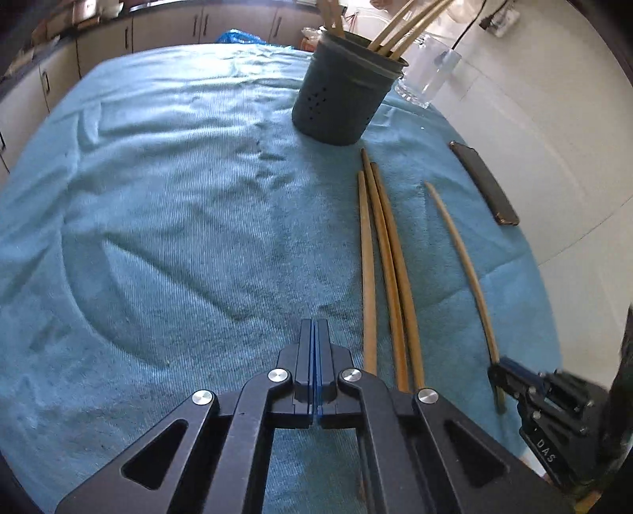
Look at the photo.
Seen from the camera, the surface at column 336, row 259 lies at a depth of 15.6 centimeters.
Looking through the camera, the surface at column 323, row 236 is about 16.1 centimeters away.
As far as I can tell, the surface at column 305, row 361 is 8.6 centimeters from the camera.
Of the surface at column 441, row 351 and the surface at column 352, row 167, the one with the larger depth is the surface at column 352, row 167.
Along the camera's viewing axis, the surface at column 448, row 326 is 16.1 centimeters out.
As the crow flies, the surface at column 441, row 351 to the surface at column 295, row 420 is 13.1 centimeters.
